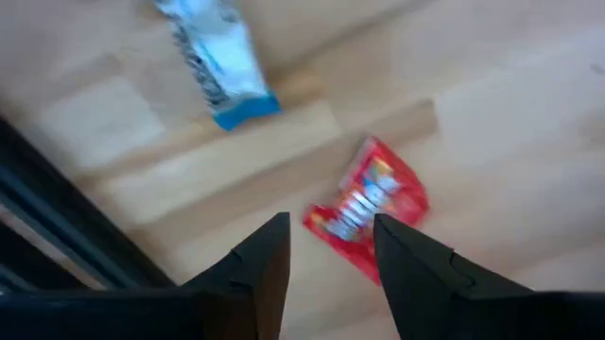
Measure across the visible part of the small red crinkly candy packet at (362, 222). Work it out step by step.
Physical size ≈ 6.9 cm
Edge pixels: (338, 253), (407, 166)
Apparent size = √((407 − 338)² + (253 − 166)²) = 111 px
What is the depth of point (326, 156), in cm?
17.7
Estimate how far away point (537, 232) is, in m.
0.22
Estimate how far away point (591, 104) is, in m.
0.17
